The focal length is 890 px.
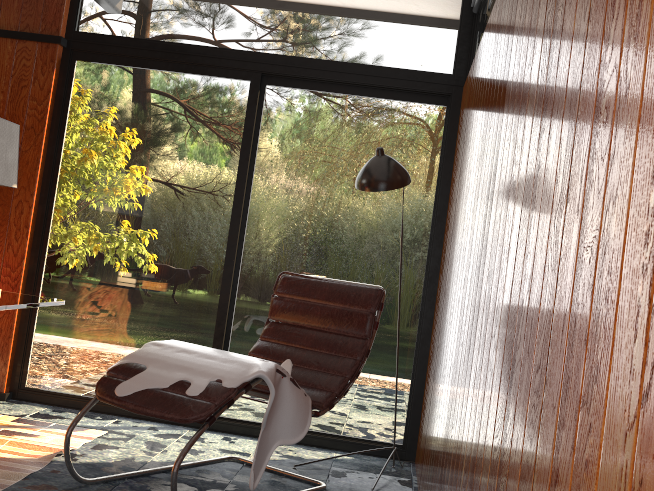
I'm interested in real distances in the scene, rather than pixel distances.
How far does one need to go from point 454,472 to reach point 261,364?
1057 millimetres

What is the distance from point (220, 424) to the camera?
15.4 feet

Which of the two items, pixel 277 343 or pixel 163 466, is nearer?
pixel 163 466

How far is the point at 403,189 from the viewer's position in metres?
4.26

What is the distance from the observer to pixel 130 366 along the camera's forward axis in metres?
3.40

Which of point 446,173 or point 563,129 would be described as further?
point 446,173

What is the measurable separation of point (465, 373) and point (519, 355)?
96cm

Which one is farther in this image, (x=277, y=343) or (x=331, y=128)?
(x=331, y=128)

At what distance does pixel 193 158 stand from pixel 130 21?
2.76 feet

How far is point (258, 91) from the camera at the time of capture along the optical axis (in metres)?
4.74

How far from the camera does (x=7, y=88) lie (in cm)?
477

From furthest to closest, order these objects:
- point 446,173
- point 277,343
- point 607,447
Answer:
point 446,173 → point 277,343 → point 607,447

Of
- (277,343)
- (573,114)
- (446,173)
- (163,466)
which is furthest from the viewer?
(446,173)

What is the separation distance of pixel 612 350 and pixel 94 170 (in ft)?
13.8

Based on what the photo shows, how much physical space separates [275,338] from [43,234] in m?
1.52

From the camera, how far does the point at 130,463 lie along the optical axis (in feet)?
12.4

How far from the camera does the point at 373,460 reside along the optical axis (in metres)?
4.53

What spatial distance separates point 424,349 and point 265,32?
6.20 feet

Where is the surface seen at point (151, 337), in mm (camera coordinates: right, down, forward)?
(-937, 490, 4747)

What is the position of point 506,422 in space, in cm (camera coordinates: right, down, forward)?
(32, 32, 160)

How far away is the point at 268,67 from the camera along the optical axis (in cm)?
473

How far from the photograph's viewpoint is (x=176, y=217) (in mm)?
4757

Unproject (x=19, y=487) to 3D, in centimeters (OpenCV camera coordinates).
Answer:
(-111, 87, 322)
